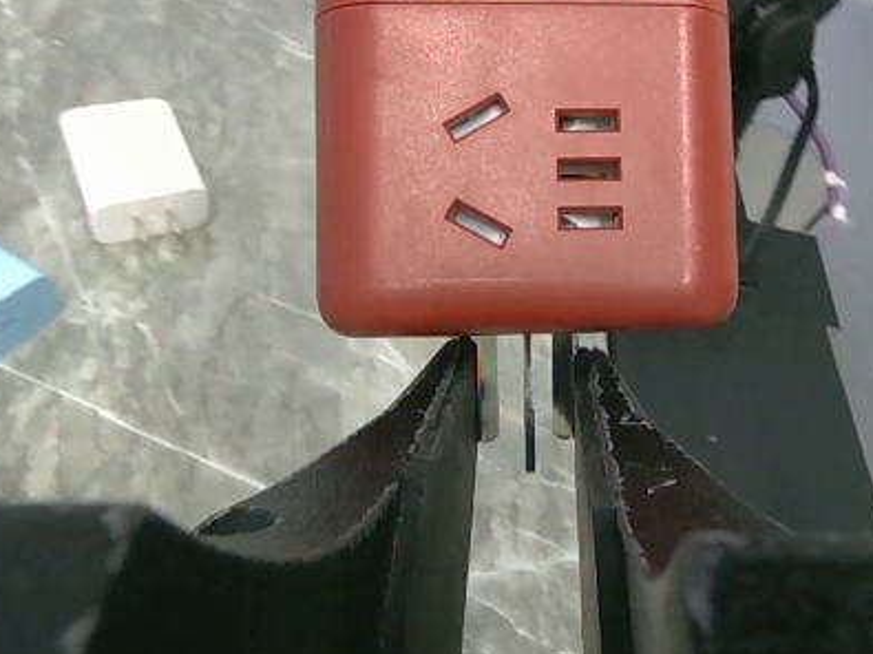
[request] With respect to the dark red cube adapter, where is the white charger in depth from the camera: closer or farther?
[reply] farther
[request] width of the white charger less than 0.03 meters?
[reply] nope
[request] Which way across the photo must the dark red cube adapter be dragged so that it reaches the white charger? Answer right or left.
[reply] left
